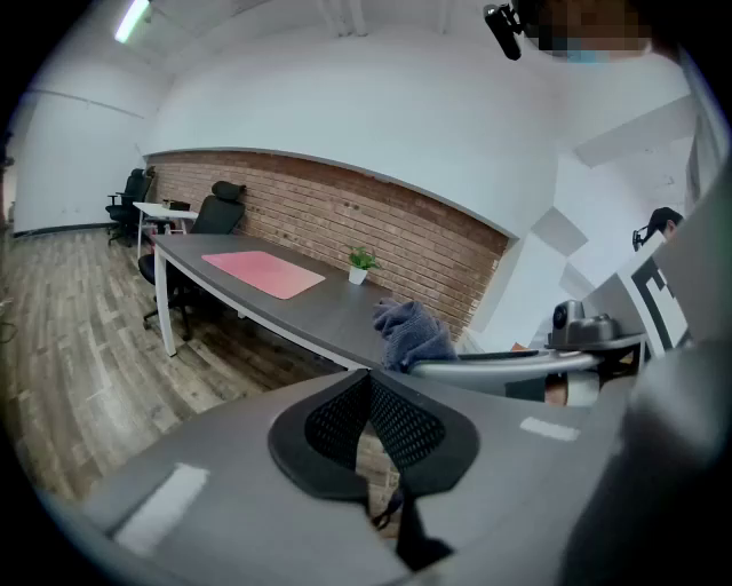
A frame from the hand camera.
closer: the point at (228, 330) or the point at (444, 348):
the point at (444, 348)
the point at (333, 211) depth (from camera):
113.7 cm
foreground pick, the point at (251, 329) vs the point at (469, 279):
the point at (469, 279)
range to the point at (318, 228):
117.4 cm
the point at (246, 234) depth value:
126.3 cm
